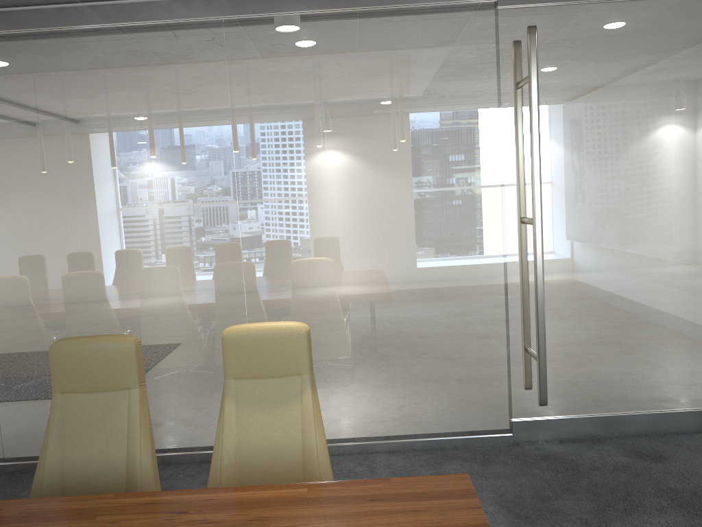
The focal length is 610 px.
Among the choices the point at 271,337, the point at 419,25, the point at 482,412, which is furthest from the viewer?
the point at 482,412

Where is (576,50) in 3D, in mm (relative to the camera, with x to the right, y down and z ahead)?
(1661, -1565, 4471)

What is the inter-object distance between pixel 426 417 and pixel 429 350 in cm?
53

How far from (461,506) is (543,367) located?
2.59 metres

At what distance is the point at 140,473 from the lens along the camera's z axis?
2.80m

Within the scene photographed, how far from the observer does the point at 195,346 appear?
468cm

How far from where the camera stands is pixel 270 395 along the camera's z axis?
9.64 feet

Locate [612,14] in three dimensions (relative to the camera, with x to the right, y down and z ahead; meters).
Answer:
(1.91, -1.82, 4.44)

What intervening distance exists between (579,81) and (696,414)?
2722mm

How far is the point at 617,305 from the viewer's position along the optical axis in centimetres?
467

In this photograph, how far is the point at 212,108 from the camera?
449 cm

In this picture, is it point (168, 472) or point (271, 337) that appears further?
point (168, 472)

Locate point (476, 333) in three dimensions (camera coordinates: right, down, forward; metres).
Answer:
(0.96, 0.54, 4.66)

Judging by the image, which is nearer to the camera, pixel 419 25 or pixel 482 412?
pixel 419 25

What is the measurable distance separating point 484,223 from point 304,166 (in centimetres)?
142

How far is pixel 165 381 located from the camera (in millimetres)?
4713

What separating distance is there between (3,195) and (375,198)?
2.79 meters

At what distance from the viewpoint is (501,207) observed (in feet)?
15.0

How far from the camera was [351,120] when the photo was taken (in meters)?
4.49

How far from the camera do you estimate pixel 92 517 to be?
2.20m

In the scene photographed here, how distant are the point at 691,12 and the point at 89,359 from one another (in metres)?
4.64

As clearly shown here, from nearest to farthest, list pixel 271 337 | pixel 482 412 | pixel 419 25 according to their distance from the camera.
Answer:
1. pixel 271 337
2. pixel 419 25
3. pixel 482 412
